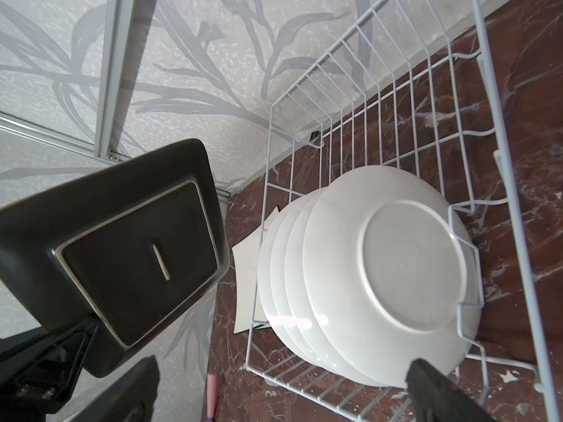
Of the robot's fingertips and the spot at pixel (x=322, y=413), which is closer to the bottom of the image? The spot at pixel (x=322, y=413) is nearer the bottom of the image than the robot's fingertips.
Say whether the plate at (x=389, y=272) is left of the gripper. Nope
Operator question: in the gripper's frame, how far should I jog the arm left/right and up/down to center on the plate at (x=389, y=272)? The gripper should go 95 mm right and 41 mm down.
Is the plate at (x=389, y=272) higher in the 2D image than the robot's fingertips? Yep.
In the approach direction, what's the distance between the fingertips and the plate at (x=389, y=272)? Around 110 mm forward.
